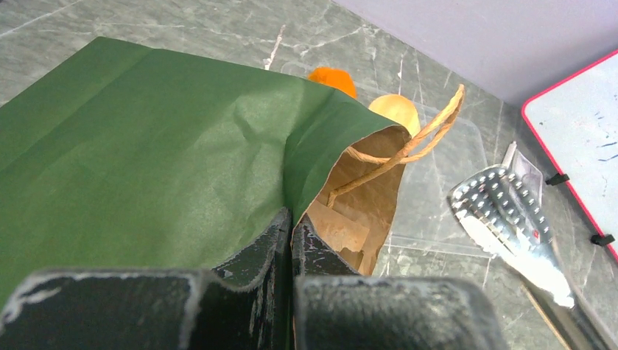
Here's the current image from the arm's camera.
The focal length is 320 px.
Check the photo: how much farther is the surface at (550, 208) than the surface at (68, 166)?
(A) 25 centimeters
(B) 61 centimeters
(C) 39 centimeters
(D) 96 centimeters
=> (C)
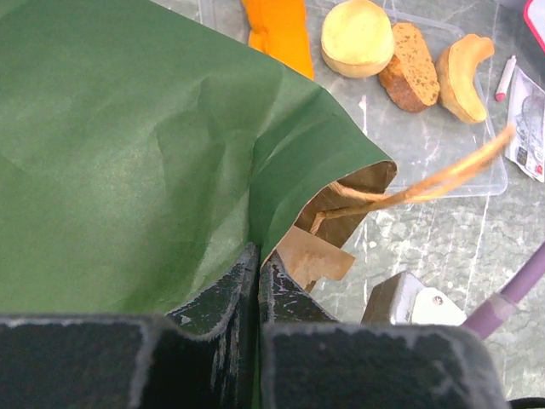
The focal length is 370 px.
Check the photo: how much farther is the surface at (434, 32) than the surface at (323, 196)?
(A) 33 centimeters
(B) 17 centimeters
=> (A)
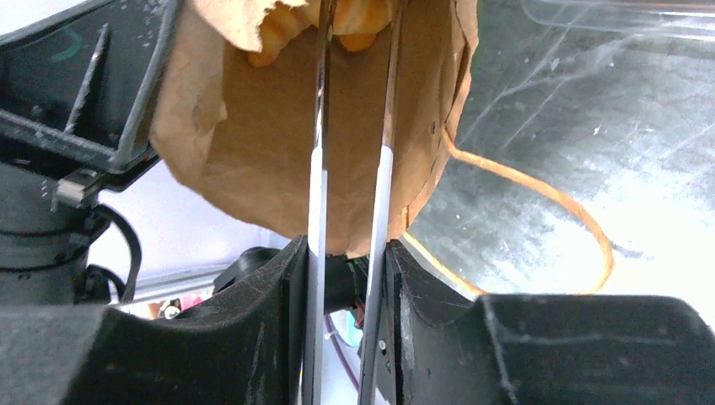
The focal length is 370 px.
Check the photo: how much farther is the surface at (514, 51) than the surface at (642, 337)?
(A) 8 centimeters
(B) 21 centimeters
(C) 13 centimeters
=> (B)
